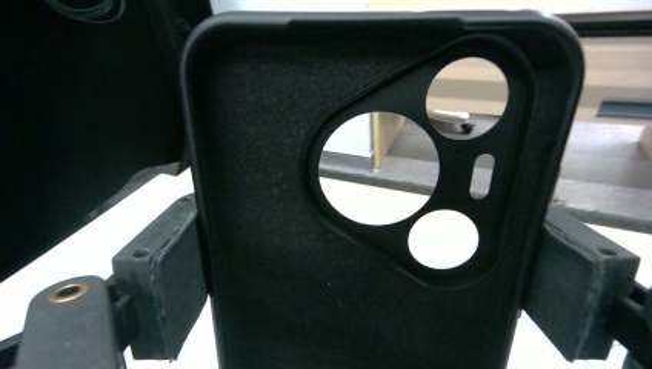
- In this image, which is closer: point <69, 29> or point <380, 54>?
a. point <69, 29> b. point <380, 54>
- b
- In this image, which is closer: point <651, 83> or point <594, 339>?
a. point <594, 339> b. point <651, 83>
- a
- In this image, which is closer: point <620, 302> or point <117, 31>?
a. point <620, 302> b. point <117, 31>
- a
- Depth estimate for point <280, 334>, please.
a. 2 inches b. 3 inches c. 5 inches
- b
- Tell me how far it is between point <117, 31> and point <69, 29>.
a. 13 inches b. 6 inches c. 61 inches d. 28 inches
- b
- How much distance lies between point <594, 339> and point <380, 54>, point to point?
a. 4 inches b. 2 inches c. 7 inches d. 3 inches
- d
- Point <620, 302> from point <280, 334>, distance?
a. 2 inches b. 3 inches
- b
